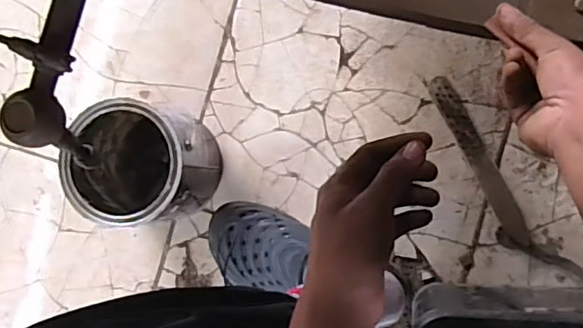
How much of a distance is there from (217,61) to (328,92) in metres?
0.162

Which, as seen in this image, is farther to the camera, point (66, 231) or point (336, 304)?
point (66, 231)

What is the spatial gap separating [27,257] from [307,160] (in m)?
0.448

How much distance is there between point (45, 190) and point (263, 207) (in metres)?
0.332

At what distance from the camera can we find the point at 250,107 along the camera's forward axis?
0.808 meters

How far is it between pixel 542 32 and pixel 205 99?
1.582 feet

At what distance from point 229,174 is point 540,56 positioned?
1.533 ft

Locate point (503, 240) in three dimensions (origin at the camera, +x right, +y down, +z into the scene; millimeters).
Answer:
(270, 97, 723)

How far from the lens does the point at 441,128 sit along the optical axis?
0.750 meters

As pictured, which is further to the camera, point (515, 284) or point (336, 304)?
point (515, 284)

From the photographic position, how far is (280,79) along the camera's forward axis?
80.1 cm

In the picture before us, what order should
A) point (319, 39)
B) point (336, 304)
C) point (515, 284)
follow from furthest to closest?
point (319, 39) → point (515, 284) → point (336, 304)

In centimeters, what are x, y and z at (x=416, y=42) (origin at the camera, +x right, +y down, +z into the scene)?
(16.5, -15.9, 74.7)

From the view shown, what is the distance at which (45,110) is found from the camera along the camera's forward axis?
421 mm

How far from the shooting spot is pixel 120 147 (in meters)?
0.821

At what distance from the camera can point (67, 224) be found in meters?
0.847

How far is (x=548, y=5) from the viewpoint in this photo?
48.6cm

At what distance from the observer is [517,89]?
1.540 feet

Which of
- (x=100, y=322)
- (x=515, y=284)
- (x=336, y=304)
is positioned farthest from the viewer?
(x=515, y=284)

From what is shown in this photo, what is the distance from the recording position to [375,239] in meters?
0.372

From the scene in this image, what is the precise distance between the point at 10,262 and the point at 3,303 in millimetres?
60

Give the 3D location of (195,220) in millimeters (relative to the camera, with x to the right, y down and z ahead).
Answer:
(-133, 79, 810)

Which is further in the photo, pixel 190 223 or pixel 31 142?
pixel 190 223
